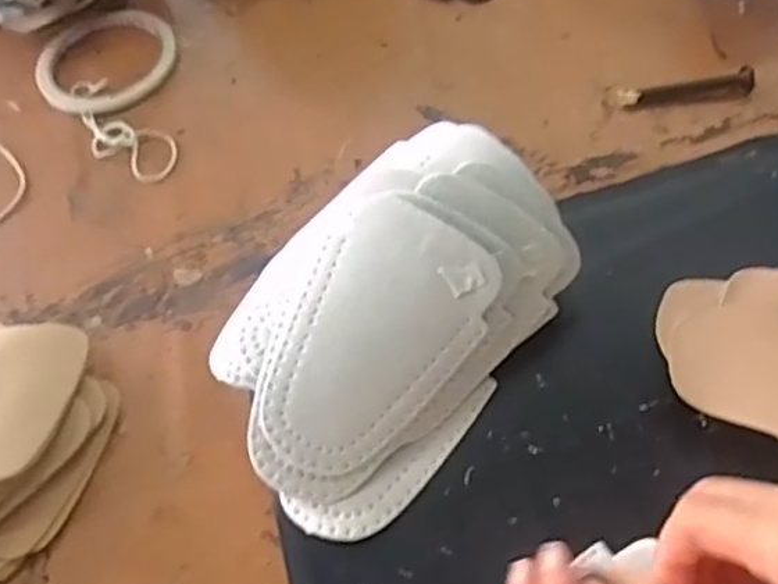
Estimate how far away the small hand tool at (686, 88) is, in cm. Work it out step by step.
Edge pixels: (617, 104), (755, 78)
True span across the line of sight ≈ 9.0 cm
Span in pixels = √((755 - 617)² + (104 - 78)²) = 140 px
Focal length ≈ 810 px
Distance from the camera = focal length · true span / span in pixels = 810 · 9.0 / 140 = 52.1 cm
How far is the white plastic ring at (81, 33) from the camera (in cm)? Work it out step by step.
Edge pixels: (36, 87), (177, 40)
True span across the line of sight ≈ 10.3 cm
Span in pixels = √((177 - 36)² + (87 - 40)²) = 149 px
Distance from the camera = focal length · true span / span in pixels = 810 · 10.3 / 149 = 56.0 cm
